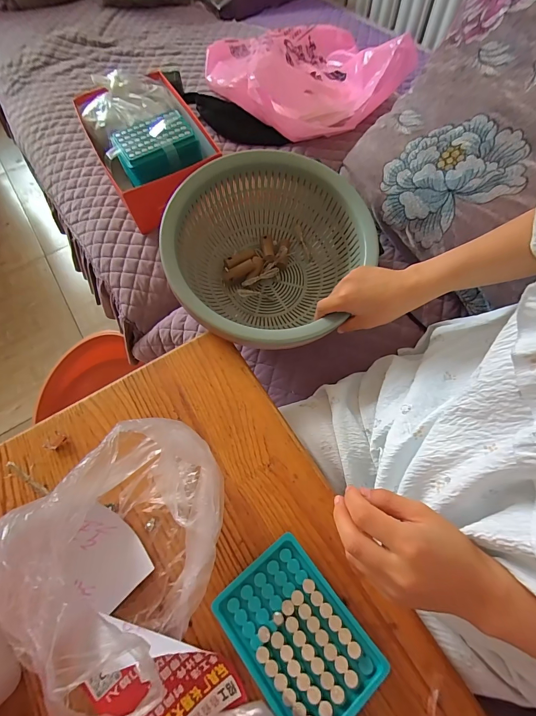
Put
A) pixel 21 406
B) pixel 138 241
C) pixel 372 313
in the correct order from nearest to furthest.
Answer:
1. pixel 372 313
2. pixel 138 241
3. pixel 21 406

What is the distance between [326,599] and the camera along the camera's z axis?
30.4 centimetres

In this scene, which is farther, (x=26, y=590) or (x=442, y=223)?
(x=442, y=223)

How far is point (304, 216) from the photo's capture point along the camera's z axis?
1.815 feet

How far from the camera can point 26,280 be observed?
3.819 feet

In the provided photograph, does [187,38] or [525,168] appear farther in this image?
[187,38]

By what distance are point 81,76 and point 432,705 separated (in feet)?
4.390

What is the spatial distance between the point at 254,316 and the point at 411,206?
293 millimetres

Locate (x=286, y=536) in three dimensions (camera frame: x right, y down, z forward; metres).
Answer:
(0.018, 0.175, 0.330)

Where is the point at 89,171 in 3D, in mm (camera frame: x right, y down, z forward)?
(-388, -404, 726)

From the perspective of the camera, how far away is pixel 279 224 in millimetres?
570

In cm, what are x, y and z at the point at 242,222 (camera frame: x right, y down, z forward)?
(-4.3, -22.4, 55.3)

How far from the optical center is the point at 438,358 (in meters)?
0.402

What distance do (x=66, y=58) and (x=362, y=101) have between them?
0.831 m

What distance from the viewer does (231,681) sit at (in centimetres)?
29.2

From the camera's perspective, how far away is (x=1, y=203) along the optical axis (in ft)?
4.472

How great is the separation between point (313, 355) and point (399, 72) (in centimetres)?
67.7

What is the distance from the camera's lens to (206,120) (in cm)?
74.5

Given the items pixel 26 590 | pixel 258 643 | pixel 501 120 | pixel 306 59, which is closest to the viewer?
pixel 26 590

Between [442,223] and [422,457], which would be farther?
[442,223]

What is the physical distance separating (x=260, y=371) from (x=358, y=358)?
0.512ft

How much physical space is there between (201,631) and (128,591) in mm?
79

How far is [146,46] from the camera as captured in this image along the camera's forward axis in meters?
0.929
